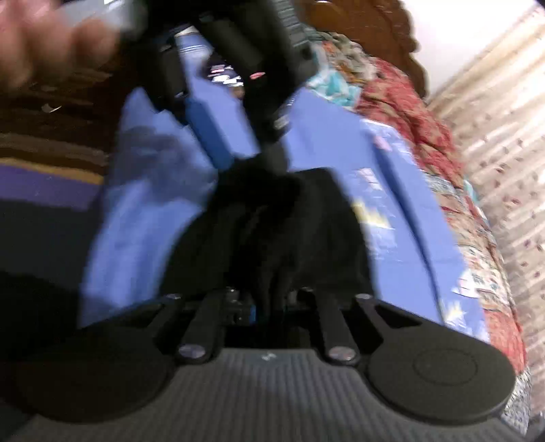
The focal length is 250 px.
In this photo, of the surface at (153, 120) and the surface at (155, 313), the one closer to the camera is the surface at (155, 313).
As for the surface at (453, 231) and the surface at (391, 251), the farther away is the surface at (453, 231).
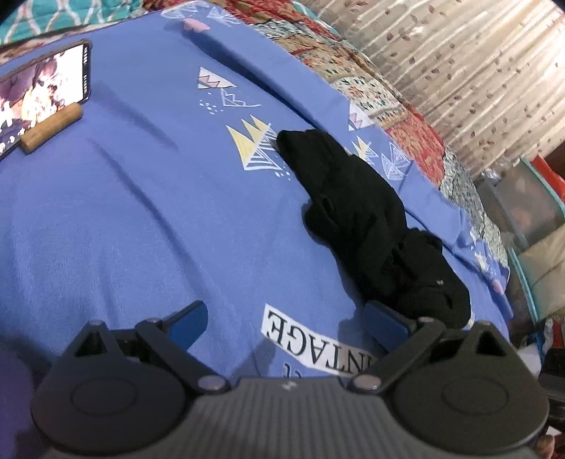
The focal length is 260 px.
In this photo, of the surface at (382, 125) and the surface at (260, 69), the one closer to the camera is the surface at (260, 69).
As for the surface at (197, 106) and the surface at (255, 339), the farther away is the surface at (197, 106).
